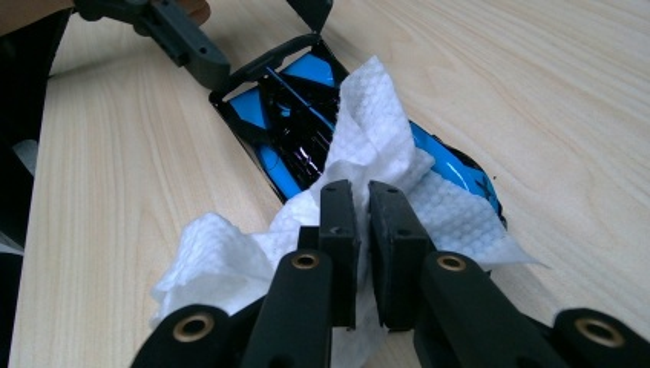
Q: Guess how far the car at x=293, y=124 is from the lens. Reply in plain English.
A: The range from the camera to the car at x=293, y=124 is 0.157 m.
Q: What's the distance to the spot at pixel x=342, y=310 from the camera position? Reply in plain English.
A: Along the camera's viewing axis, the spot at pixel x=342, y=310 is 0.072 m out.
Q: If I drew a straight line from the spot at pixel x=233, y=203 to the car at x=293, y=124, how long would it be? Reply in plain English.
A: The distance of the spot at pixel x=233, y=203 from the car at x=293, y=124 is about 0.050 m.
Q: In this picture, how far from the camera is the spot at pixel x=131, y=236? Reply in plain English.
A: The depth of the spot at pixel x=131, y=236 is 0.170 m.
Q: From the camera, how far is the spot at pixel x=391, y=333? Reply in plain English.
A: The photo places the spot at pixel x=391, y=333 at a depth of 0.109 m.
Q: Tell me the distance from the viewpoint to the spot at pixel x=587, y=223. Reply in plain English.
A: The estimated depth of the spot at pixel x=587, y=223 from the camera is 0.123 m.
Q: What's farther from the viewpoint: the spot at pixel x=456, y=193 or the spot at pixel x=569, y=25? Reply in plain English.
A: Of the spot at pixel x=456, y=193 and the spot at pixel x=569, y=25, the one sitting further away is the spot at pixel x=569, y=25.
